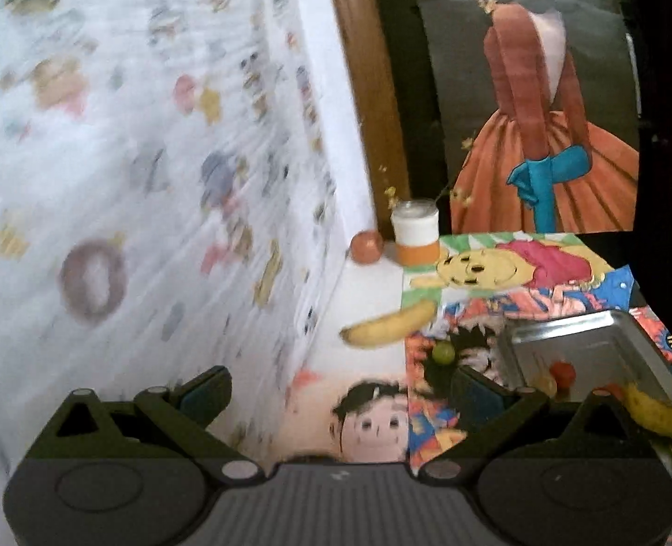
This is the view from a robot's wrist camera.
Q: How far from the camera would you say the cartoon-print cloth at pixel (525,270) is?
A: 53.3 centimeters, roughly.
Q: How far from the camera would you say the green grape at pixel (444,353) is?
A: 37.8 centimeters, roughly.
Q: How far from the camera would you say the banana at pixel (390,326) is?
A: 43.1 centimeters, roughly.
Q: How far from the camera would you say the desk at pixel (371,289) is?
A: 58.0 centimeters, roughly.
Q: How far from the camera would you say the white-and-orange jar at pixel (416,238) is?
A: 59.3 centimeters, roughly.
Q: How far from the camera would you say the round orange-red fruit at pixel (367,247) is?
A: 64.8 centimeters, roughly.
